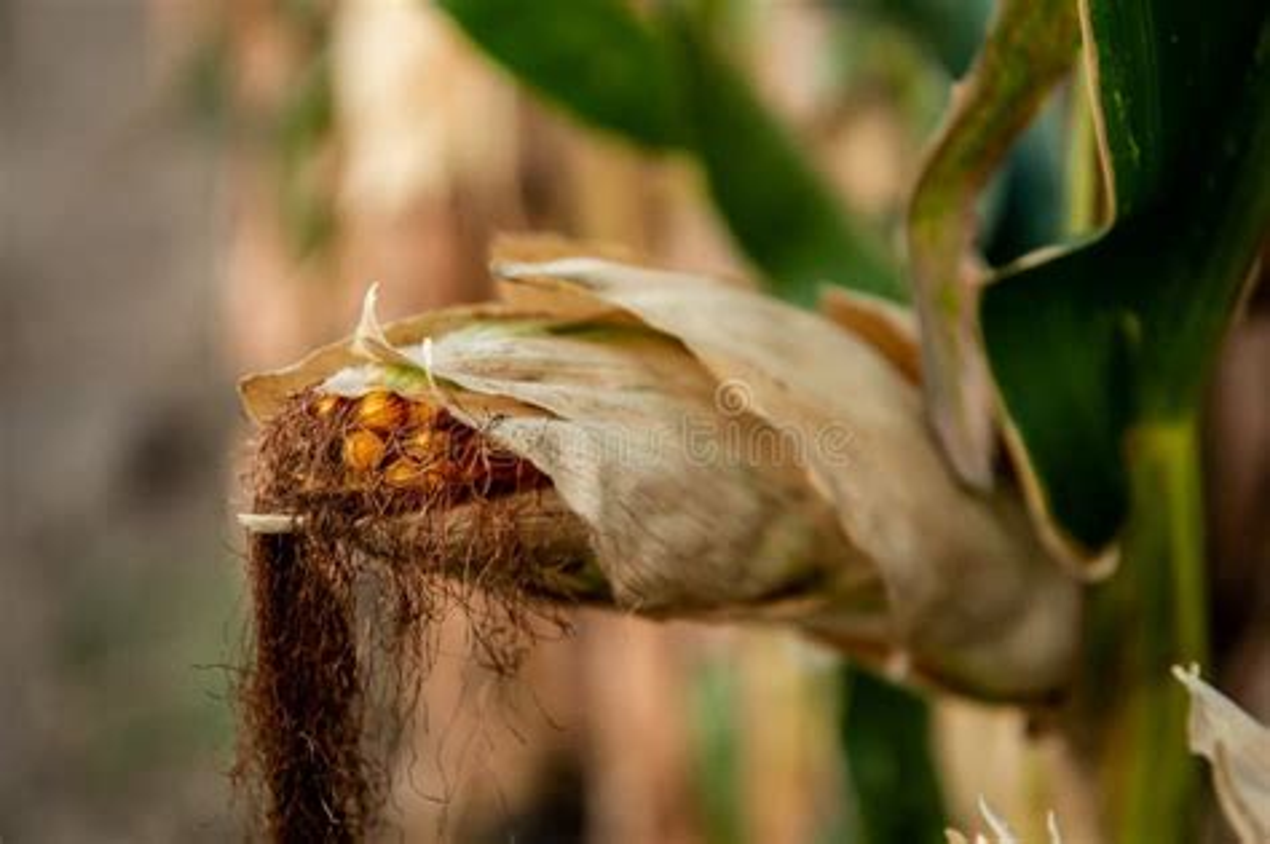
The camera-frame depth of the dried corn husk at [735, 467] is 28 inches.
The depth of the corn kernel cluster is 26 inches.
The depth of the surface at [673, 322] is 28 inches.
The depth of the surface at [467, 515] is 26 inches.
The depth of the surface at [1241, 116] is 27 inches.
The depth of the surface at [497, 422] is 26 inches.
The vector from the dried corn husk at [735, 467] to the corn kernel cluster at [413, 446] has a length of 4 inches.
